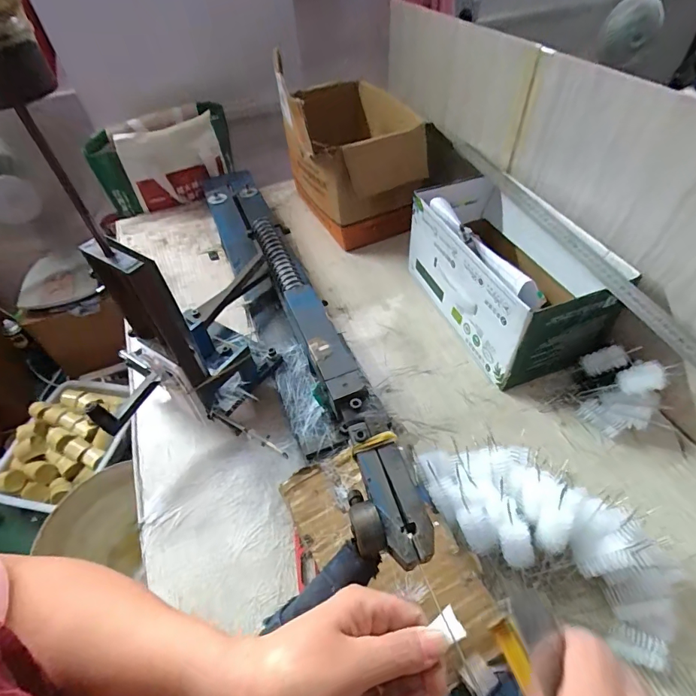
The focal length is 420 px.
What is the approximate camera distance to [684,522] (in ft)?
1.399

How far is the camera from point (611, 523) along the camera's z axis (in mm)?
356

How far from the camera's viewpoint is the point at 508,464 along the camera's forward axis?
406 mm

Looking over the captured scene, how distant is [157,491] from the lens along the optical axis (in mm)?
477

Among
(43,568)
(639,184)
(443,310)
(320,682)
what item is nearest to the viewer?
(320,682)

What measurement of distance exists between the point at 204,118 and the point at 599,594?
3.246 feet

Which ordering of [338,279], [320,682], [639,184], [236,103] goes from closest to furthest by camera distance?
[320,682], [639,184], [338,279], [236,103]

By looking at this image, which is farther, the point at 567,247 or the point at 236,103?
the point at 236,103

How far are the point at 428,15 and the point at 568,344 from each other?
0.560 m

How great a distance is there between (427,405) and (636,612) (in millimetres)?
276

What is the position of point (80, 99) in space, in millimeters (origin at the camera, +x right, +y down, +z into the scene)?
(-690, -640, 1083)

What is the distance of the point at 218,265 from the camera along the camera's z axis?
0.761 m

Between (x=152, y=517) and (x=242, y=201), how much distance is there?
2.040ft

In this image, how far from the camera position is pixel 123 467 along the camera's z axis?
91.0cm

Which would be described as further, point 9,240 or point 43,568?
point 9,240

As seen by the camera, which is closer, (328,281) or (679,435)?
(679,435)

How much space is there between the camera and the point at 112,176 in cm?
86.4

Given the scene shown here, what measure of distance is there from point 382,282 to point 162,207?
541 millimetres

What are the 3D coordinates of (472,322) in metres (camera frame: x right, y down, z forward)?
(0.165, -0.033, 0.557)

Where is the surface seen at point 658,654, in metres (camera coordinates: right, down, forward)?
(0.253, 0.250, 0.343)

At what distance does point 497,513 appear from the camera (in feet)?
1.197

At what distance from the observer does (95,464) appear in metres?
1.157

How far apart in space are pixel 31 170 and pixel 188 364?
3.272 ft
